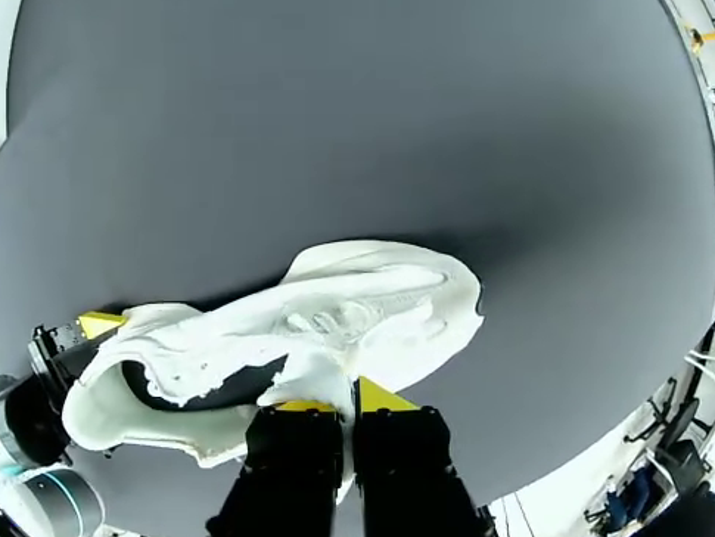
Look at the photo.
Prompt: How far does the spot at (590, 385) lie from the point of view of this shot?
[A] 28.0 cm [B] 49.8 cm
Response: A

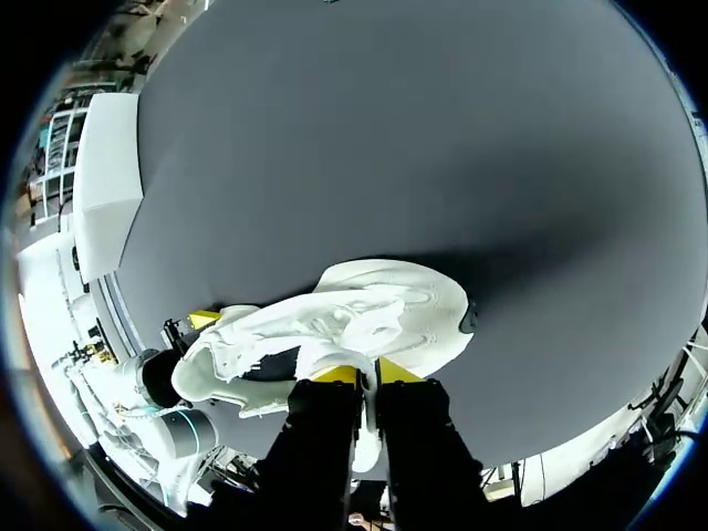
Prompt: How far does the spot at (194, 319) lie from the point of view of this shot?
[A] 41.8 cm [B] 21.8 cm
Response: B

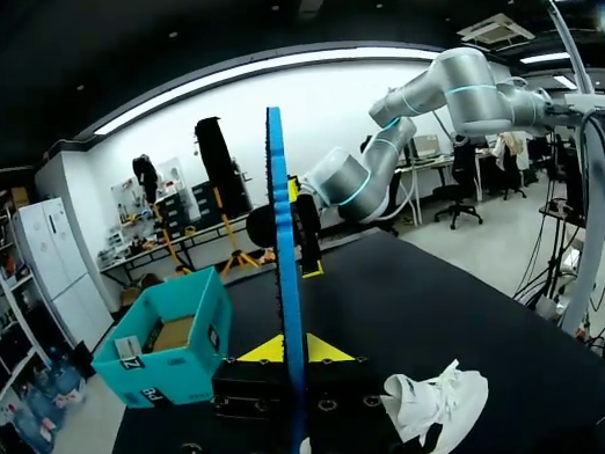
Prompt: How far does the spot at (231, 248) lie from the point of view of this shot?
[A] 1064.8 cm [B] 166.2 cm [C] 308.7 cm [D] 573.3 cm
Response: C

